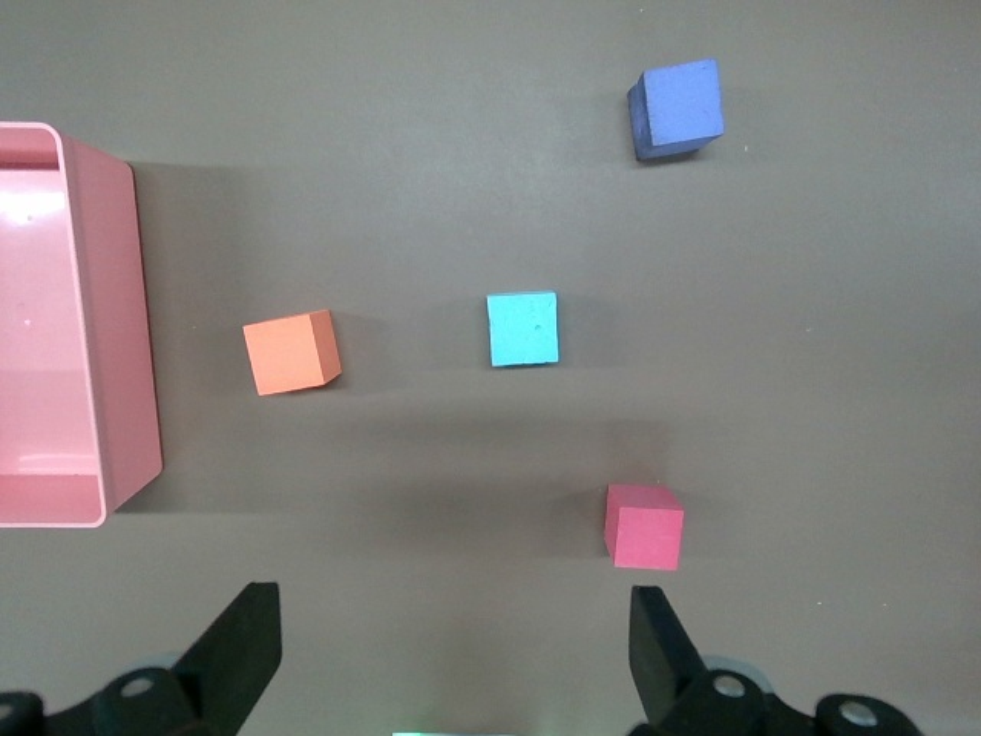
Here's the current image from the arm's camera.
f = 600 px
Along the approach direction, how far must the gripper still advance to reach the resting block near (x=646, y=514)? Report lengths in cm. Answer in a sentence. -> Counting only the direction the gripper points, the resting block near (x=646, y=514) is ahead of the jaw tips by 35.9 cm.
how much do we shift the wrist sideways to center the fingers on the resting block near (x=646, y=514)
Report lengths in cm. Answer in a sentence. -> The left/right displacement of the resting block near (x=646, y=514) relative to the tool tip is 14.4 cm to the right.
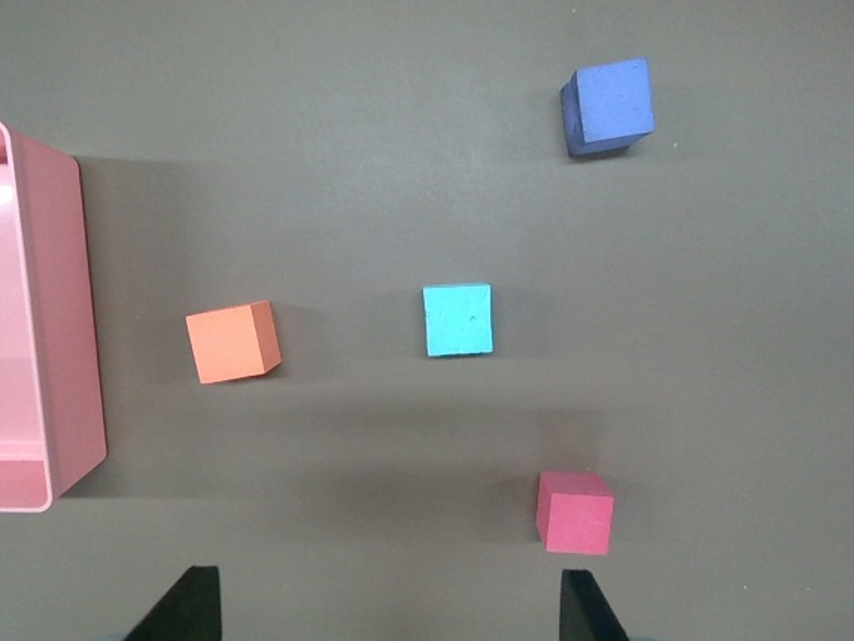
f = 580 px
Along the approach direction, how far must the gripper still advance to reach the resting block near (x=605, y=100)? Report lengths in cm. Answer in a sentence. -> Counting only the direction the gripper points, the resting block near (x=605, y=100) is ahead of the jaw tips by 33.0 cm.
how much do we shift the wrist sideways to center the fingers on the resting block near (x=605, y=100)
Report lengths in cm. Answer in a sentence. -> The left/right displacement of the resting block near (x=605, y=100) relative to the tool tip is 15.4 cm to the right.
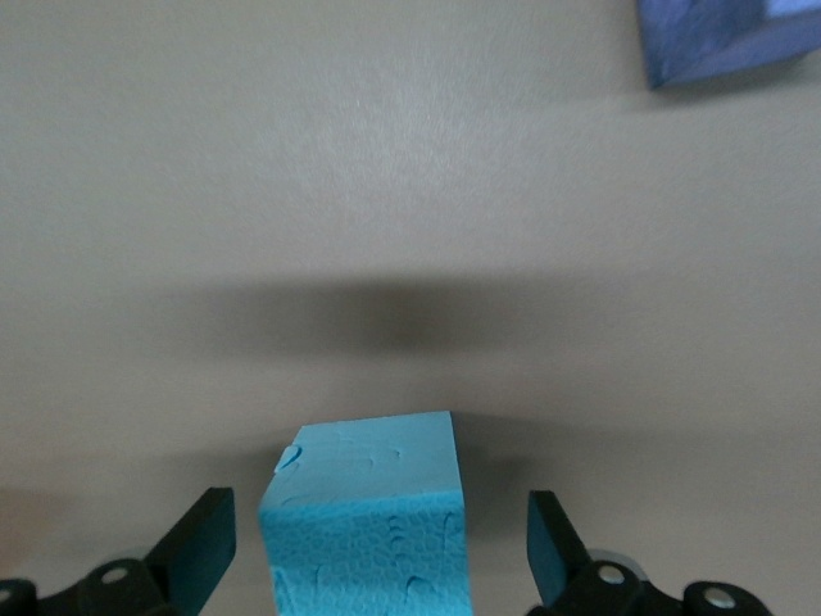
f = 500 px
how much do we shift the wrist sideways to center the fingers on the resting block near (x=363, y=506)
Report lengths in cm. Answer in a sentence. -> The left/right displacement of the resting block near (x=363, y=506) relative to the tool tip is 0.4 cm to the left.
